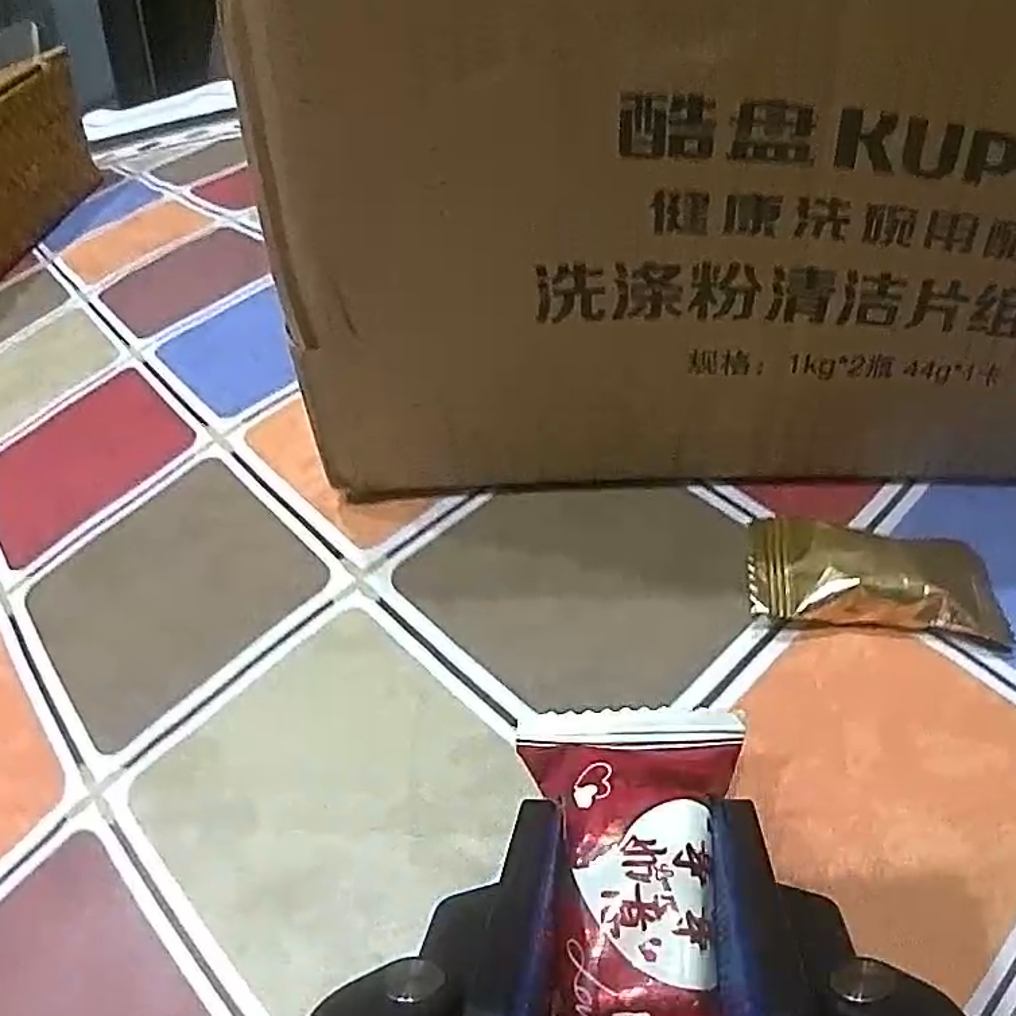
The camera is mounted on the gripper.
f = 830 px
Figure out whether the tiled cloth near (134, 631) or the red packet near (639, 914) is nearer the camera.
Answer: The red packet.
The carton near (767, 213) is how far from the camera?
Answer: 14 centimetres.
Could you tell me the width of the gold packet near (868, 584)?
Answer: 2 centimetres.
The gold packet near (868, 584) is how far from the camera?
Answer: 16 centimetres.
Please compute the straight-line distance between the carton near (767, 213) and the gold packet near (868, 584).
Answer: 8 centimetres.
